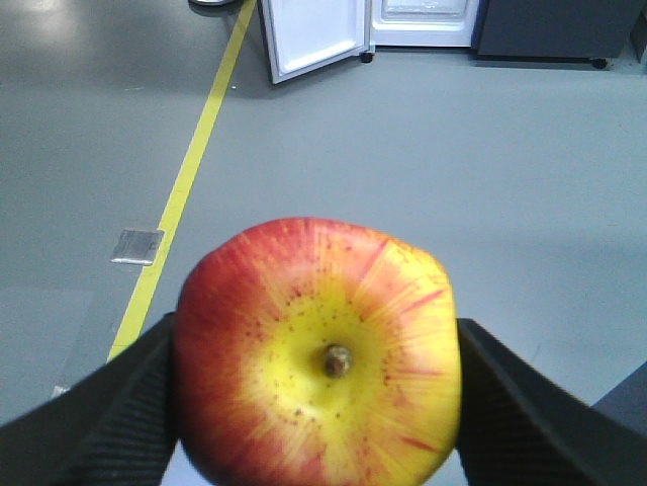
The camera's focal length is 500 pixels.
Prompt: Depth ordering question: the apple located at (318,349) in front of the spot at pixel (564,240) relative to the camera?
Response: yep

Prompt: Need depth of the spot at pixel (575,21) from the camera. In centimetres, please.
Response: 163.5 cm

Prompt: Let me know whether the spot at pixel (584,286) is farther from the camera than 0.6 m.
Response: yep

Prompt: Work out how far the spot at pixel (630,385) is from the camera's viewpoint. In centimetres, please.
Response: 74.4 cm

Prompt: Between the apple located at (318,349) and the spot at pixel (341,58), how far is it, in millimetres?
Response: 1769 mm

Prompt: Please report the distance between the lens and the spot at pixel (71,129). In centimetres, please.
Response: 169.8 cm

